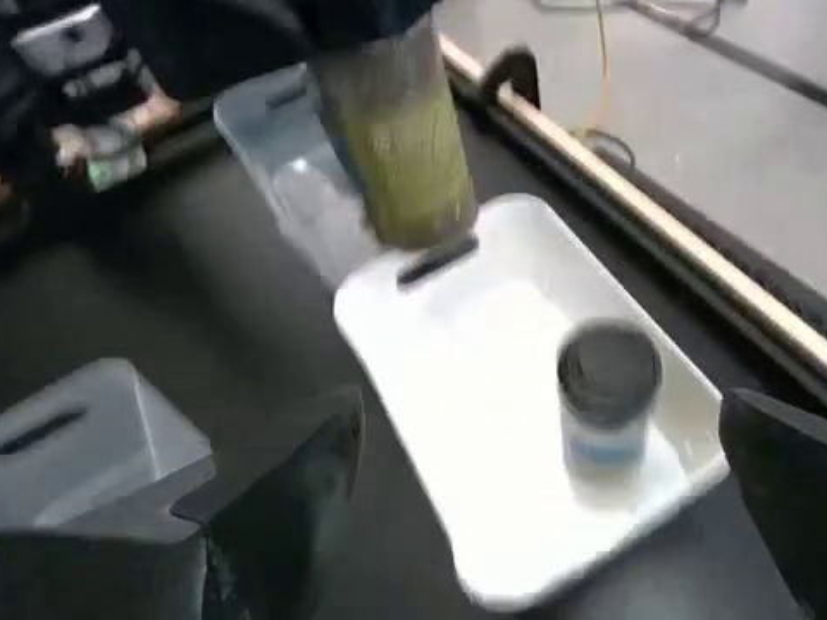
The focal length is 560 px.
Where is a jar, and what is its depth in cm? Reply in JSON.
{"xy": [610, 364], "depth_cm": 23.5}
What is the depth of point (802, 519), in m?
0.083
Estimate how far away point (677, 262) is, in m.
0.385
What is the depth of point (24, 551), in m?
0.037
